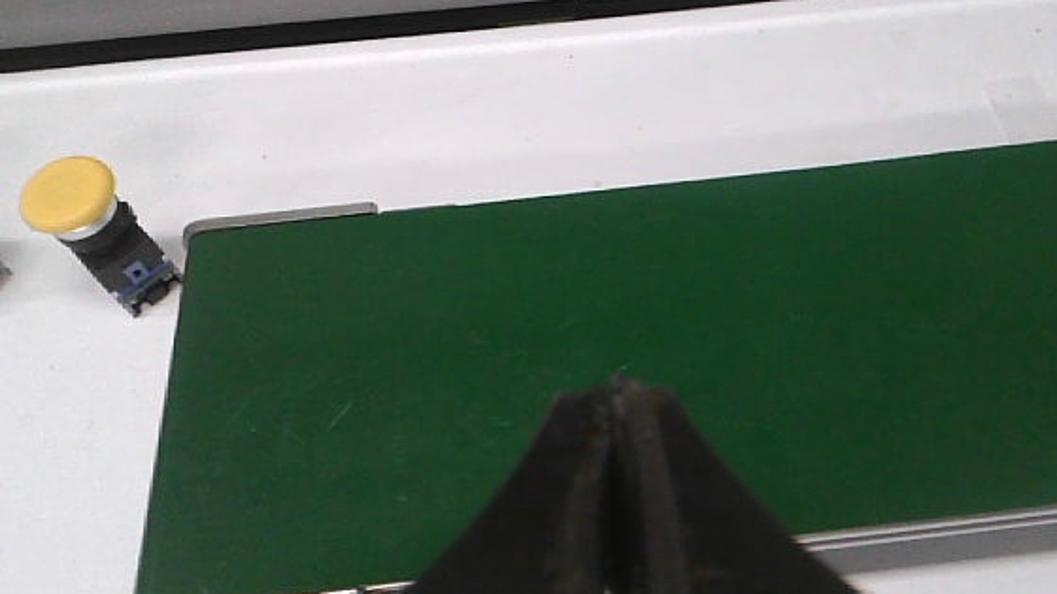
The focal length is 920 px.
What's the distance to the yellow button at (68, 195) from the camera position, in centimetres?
38.6 centimetres or so.
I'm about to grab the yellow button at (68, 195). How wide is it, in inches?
Close to 1.5 inches.
